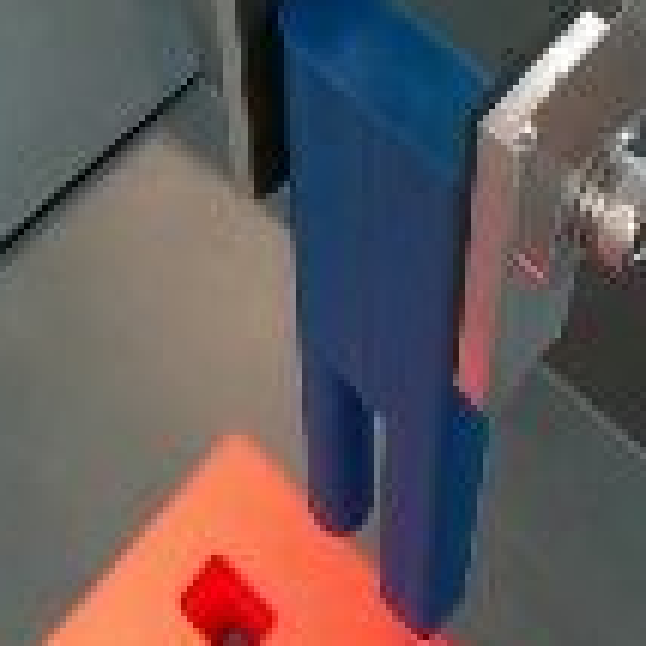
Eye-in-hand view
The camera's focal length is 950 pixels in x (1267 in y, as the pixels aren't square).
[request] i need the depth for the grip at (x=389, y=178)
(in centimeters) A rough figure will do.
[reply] 13 centimeters.
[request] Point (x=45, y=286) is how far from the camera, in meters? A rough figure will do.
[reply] 0.53 meters.
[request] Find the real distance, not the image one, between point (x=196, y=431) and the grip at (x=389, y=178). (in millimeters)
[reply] 356 millimeters.
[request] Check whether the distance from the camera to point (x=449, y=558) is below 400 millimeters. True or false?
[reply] True.
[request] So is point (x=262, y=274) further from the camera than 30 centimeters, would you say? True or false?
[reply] True.
